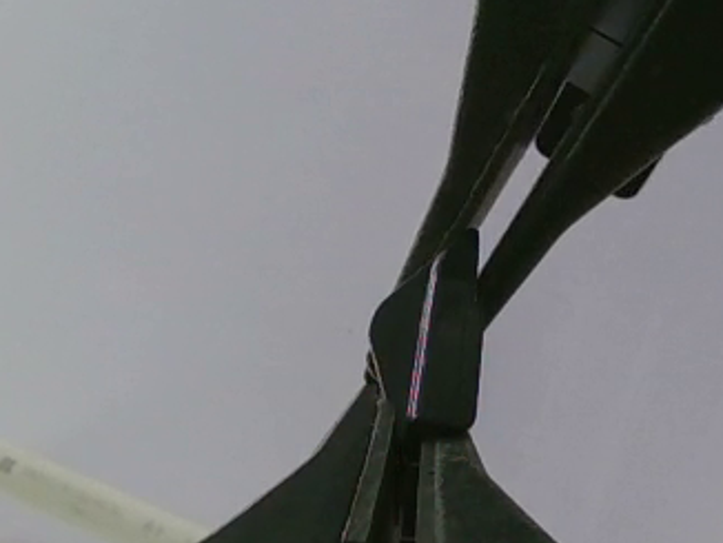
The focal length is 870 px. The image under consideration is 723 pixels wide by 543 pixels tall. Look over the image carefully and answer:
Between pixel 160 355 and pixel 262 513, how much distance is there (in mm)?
752

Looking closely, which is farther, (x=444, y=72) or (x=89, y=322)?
(x=89, y=322)

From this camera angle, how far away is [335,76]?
802 millimetres

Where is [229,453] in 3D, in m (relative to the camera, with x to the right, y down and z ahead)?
(-0.119, 0.166, 0.800)

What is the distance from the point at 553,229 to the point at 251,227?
26.24 inches

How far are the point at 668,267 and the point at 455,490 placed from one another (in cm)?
69.2

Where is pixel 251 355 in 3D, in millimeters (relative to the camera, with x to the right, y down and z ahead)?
(-98, 77, 802)

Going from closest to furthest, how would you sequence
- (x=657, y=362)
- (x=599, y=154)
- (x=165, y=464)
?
1. (x=599, y=154)
2. (x=657, y=362)
3. (x=165, y=464)

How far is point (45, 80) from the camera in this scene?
34.28 inches

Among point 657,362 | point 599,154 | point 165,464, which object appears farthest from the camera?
point 165,464

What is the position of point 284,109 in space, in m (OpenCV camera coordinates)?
(-0.068, -0.147, 0.812)

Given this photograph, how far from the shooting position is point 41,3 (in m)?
0.878

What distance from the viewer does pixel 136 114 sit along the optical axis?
2.775 ft

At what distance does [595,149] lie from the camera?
0.517 feet

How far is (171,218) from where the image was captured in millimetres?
830

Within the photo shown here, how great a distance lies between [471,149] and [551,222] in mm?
20

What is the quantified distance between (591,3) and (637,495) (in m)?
0.647

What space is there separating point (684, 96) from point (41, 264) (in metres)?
0.790

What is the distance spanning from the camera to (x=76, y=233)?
33.53 inches

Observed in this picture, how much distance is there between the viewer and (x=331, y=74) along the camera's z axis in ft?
2.637

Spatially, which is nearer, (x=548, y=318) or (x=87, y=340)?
(x=548, y=318)

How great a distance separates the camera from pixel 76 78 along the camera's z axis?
0.863 metres

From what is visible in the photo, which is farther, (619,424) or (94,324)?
(94,324)
